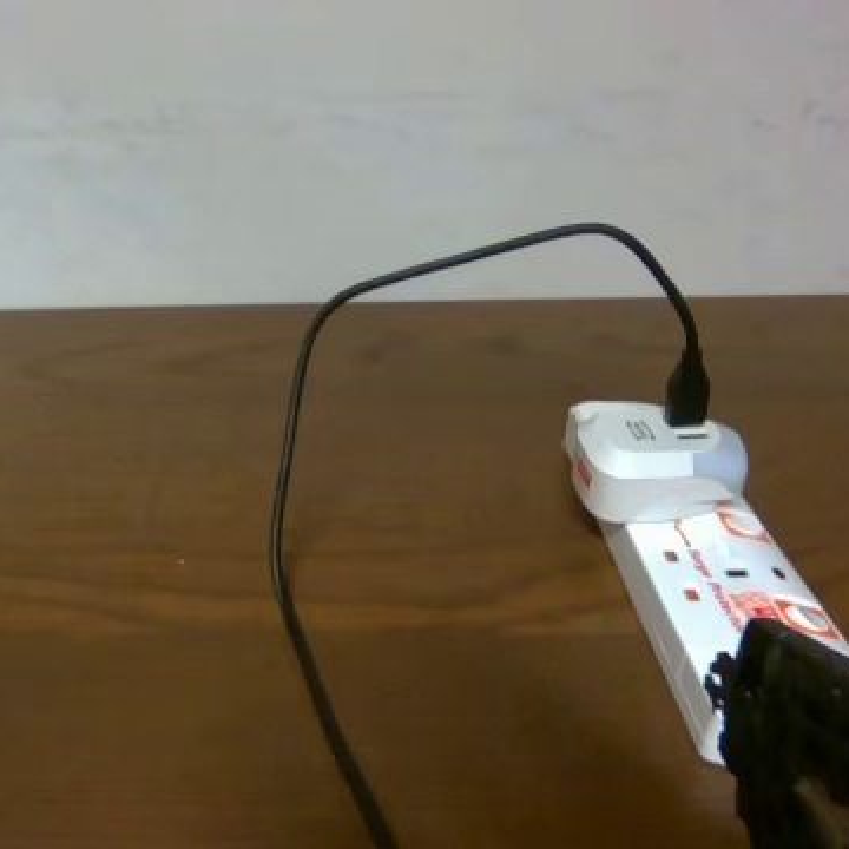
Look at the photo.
What is the distance that the fingertips are from the white adapter seen at 656,472 in m? Just the number.
=> 0.263
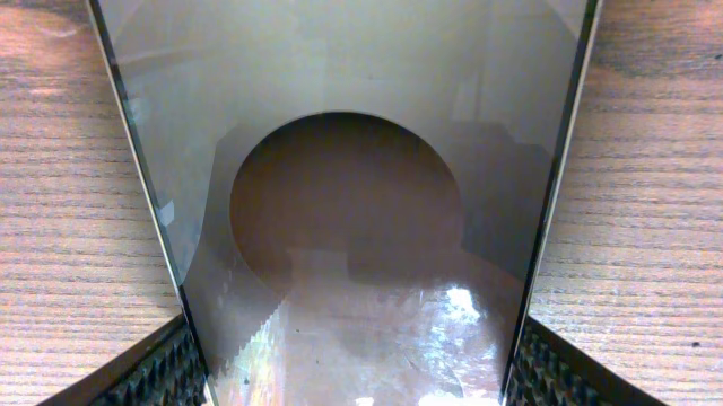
What is the distance that the fingertips are from the phone seen at 350,125 in m? Just the number.
=> 0.056
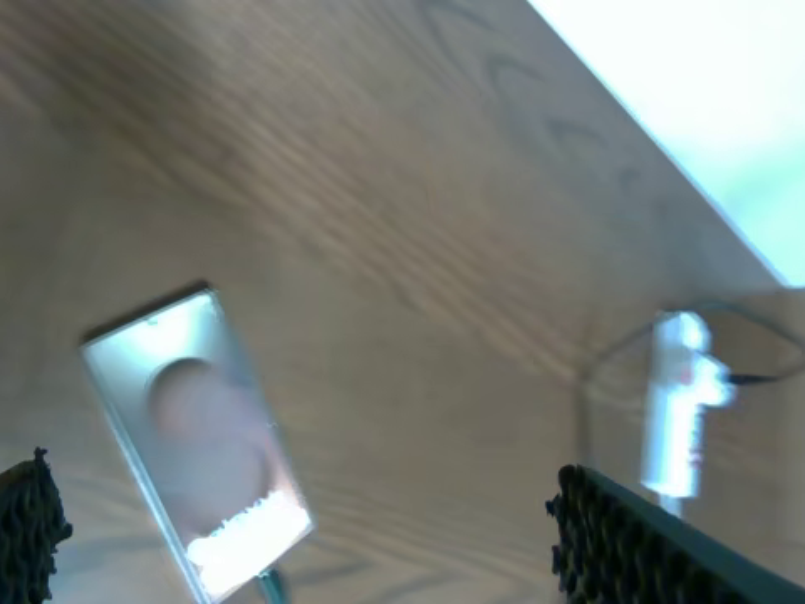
What is the distance that the fingertips are from the phone in m? Just the number.
=> 0.220
